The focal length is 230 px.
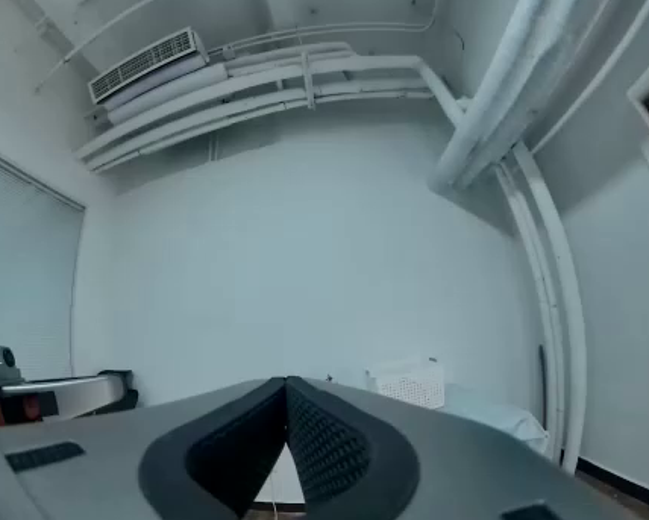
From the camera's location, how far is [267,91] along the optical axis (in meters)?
1.450

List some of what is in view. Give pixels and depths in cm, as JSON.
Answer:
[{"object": "basket", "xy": [414, 384], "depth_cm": 97.7}]

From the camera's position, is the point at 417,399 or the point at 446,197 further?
the point at 446,197

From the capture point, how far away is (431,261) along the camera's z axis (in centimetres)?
146.5

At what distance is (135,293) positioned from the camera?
4.695 ft

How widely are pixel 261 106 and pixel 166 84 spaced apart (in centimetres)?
73.6

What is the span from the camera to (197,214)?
5.241ft

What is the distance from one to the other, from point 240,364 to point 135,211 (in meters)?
1.667

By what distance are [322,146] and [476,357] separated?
185.5 centimetres

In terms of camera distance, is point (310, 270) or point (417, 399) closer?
point (417, 399)

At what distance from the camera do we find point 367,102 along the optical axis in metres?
1.866

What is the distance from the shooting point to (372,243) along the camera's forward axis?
150.4cm

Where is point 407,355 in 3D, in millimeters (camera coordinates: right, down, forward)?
(507, 567, 1310)

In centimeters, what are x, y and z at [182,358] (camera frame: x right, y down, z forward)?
(-95.3, 68.5, 130.4)

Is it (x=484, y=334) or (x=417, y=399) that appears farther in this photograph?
(x=484, y=334)

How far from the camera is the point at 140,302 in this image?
1.410 meters

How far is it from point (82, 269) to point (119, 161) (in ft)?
3.304

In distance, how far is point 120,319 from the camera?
1.372m
